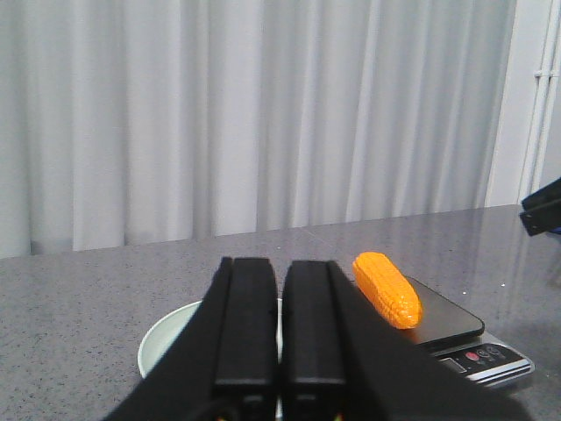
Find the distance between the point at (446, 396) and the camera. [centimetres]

6.2 centimetres or so.

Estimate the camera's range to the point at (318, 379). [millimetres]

It's 75 millimetres away.

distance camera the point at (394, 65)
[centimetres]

About 89.1 centimetres.

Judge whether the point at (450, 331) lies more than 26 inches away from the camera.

No.

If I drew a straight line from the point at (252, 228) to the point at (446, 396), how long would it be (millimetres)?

Around 786 millimetres, point to point.

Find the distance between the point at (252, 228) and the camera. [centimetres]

Approximately 84.3 centimetres.

